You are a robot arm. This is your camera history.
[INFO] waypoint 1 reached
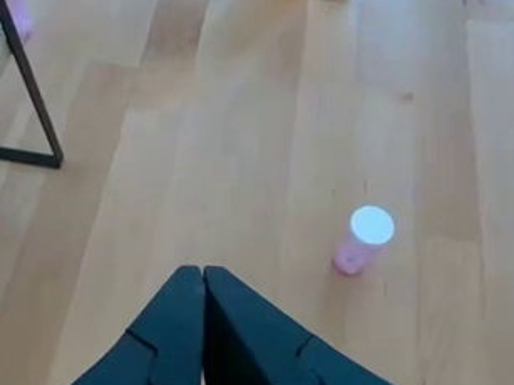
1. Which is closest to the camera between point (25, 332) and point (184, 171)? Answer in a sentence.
Point (25, 332) sits closer.
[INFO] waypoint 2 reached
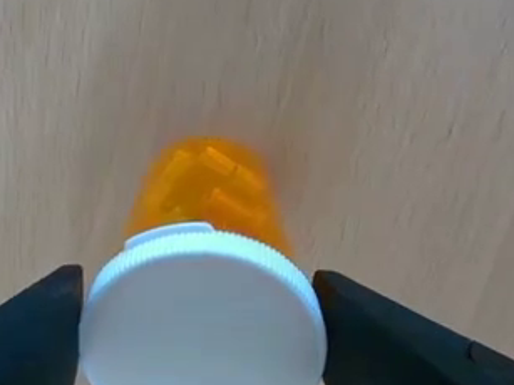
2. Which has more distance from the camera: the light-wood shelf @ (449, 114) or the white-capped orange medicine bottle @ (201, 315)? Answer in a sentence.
The light-wood shelf is the farther one.
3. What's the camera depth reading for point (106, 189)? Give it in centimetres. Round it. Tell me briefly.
Approximately 17 cm.
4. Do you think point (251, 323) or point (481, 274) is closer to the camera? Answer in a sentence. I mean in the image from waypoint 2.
It's point (251, 323).
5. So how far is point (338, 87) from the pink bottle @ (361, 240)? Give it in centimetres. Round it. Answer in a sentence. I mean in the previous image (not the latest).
My estimate is 18 cm.
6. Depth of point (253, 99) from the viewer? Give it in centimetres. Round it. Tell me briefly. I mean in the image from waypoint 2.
Approximately 16 cm.
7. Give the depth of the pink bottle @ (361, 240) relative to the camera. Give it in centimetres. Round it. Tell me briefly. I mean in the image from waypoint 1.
Roughly 35 cm from the viewpoint.
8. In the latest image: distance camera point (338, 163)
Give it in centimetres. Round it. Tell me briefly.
About 16 cm.
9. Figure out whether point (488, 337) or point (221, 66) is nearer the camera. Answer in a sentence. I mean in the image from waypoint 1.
That's point (488, 337).
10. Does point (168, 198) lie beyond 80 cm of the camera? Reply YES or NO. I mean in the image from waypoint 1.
NO
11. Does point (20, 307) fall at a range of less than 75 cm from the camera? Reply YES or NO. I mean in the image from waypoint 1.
YES
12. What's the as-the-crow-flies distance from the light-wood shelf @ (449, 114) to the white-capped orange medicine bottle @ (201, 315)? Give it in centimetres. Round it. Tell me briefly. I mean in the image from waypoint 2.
10 cm or so.
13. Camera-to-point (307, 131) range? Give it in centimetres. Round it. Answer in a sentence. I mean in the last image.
It's 16 cm away.
